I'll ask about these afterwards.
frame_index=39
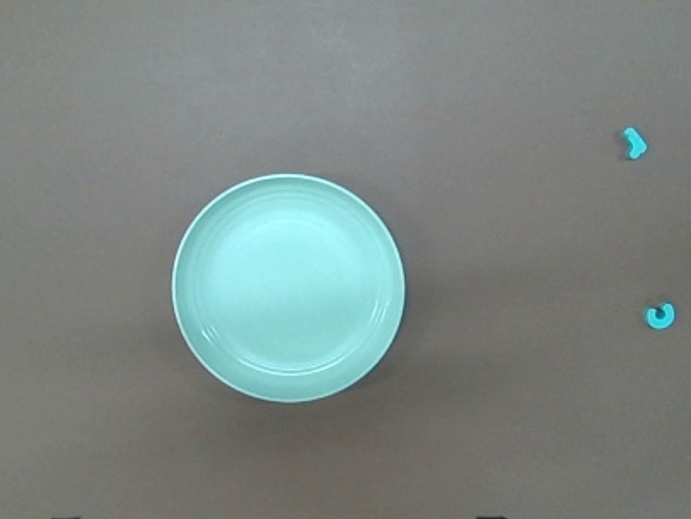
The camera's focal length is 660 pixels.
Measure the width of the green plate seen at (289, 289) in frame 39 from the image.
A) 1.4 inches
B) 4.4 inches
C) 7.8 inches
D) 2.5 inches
C
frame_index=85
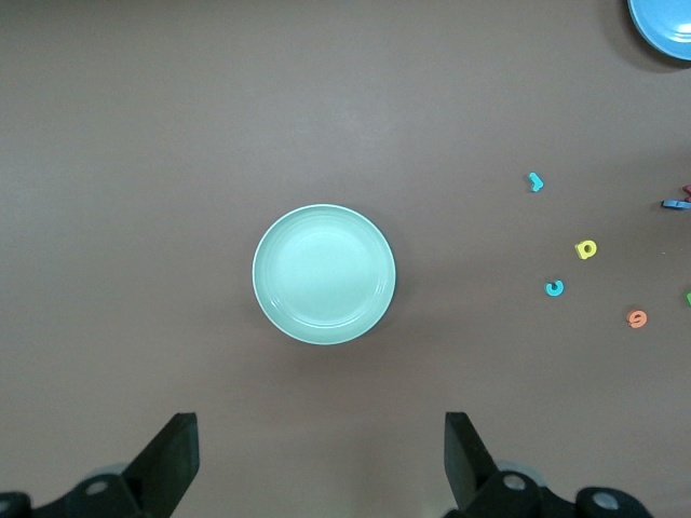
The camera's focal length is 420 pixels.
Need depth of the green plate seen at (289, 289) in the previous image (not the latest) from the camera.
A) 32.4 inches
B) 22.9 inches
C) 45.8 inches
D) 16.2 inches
B
